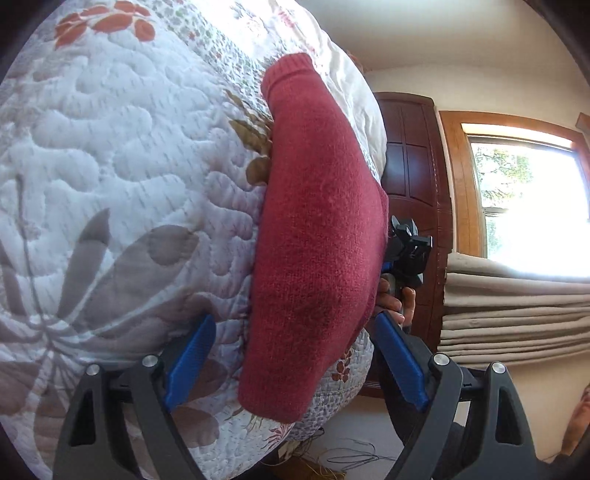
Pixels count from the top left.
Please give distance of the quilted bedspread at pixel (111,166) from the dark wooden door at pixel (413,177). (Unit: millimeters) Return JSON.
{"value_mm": 1252}
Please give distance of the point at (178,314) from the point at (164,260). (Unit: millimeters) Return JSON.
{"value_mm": 27}
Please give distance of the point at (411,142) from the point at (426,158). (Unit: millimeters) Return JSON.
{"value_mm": 132}
